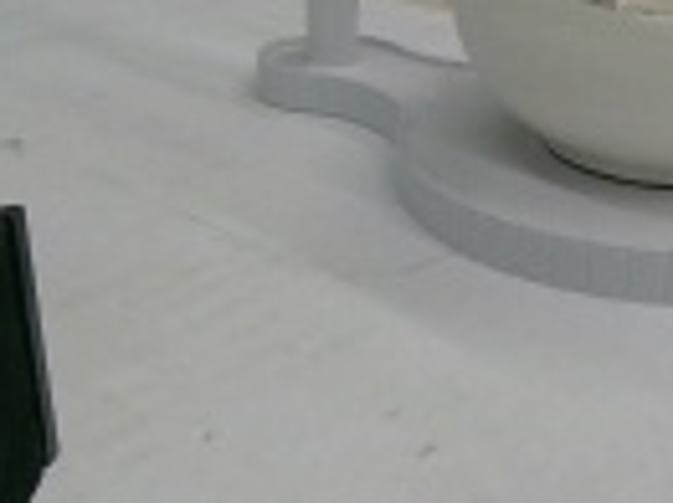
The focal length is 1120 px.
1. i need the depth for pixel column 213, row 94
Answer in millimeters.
434 mm
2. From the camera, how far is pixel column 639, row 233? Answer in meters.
0.278 m
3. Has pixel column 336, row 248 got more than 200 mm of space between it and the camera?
Yes
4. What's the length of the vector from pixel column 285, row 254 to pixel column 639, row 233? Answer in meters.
0.095 m
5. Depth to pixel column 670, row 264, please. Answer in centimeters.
26.8 cm
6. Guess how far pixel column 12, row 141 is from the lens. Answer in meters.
0.395 m
